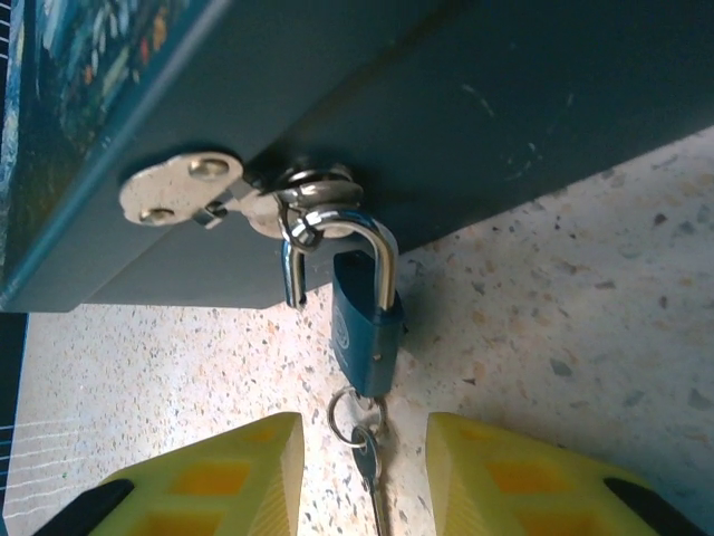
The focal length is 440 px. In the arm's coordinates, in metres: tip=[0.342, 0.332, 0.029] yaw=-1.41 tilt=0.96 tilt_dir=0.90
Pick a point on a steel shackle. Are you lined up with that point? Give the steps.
Steel shackle: at (386, 264)
Going straight down, the gripper lands at: (415, 425)
Error right in the picture: about 0.018 m (measured parallel to the ground, though from here the point appears left of the landing spot)
Error up in the picture: about 0.032 m
Picture right, in the arm's axes = (cos(yaw), sin(yaw)) = (cos(-1.41), sin(-1.41)) = (0.160, -0.987)
Picture up, in the arm's axes = (-sin(yaw), cos(yaw)) = (0.987, 0.160)
Move = error right * picture right + error up * picture up = 0.018 * (0.160, -0.987) + 0.032 * (0.987, 0.160) = (0.034, -0.013) m
Goal = tip + move = (0.342, 0.332) + (0.034, -0.013) = (0.376, 0.319) m
Distance to move = sqrt(0.034^2 + (-0.013)^2) = 0.036 m
Lined up (within 0.02 m)? 0.036 >= 0.02, so no
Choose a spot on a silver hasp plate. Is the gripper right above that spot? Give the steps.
Silver hasp plate: at (179, 188)
Going straight down, the gripper lands at: (415, 425)
Error right in the picture: about 0.014 m (measured parallel to the ground, though from here the point appears left of the landing spot)
Error up in the picture: about 0.037 m
Picture right, in the arm's axes = (cos(yaw), sin(yaw)) = (cos(-1.41), sin(-1.41)) = (0.160, -0.987)
Picture up, in the arm's axes = (-sin(yaw), cos(yaw)) = (0.987, 0.160)
Move = error right * picture right + error up * picture up = 0.014 * (0.160, -0.987) + 0.037 * (0.987, 0.160) = (0.039, -0.008) m
Goal = tip + move = (0.342, 0.332) + (0.039, -0.008) = (0.381, 0.324) m
Distance to move = sqrt(0.039^2 + (-0.008)^2) = 0.040 m
Lined up (within 0.02 m)? 0.040 >= 0.02, so no
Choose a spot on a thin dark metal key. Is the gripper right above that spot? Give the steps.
Thin dark metal key: at (370, 480)
Going straight down, the gripper lands at: (415, 425)
Error right in the picture: about -0.014 m
Error up in the picture: about -0.015 m
Picture right, in the arm's axes = (cos(yaw), sin(yaw)) = (cos(-1.41), sin(-1.41)) = (0.160, -0.987)
Picture up, in the arm's axes = (-sin(yaw), cos(yaw)) = (0.987, 0.160)
Move = error right * picture right + error up * picture up = -0.014 * (0.160, -0.987) + (-0.015) * (0.987, 0.160) = (-0.017, 0.011) m
Goal = tip + move = (0.342, 0.332) + (-0.017, 0.011) = (0.325, 0.343) m
Distance to move = sqrt((-0.017)^2 + 0.011^2) = 0.02025 m
Lined up (within 0.02 m)? 0.02025 >= 0.02, so no
